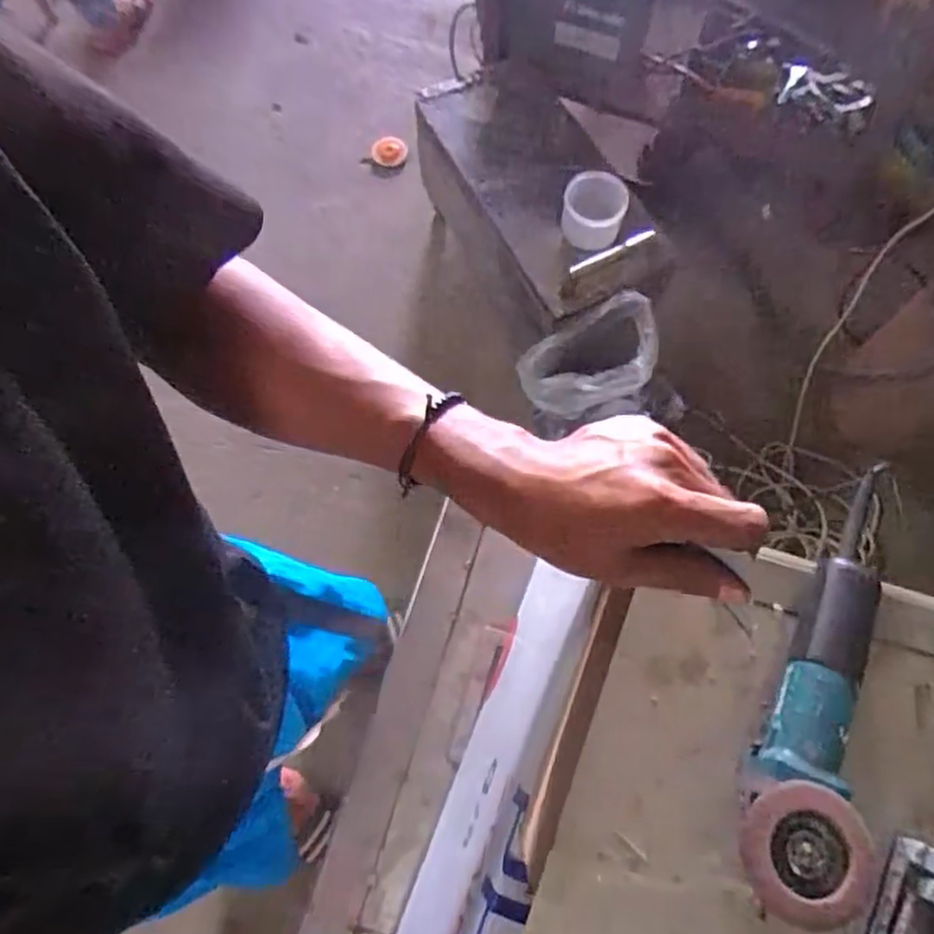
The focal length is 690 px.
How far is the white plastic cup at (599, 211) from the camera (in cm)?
127.8
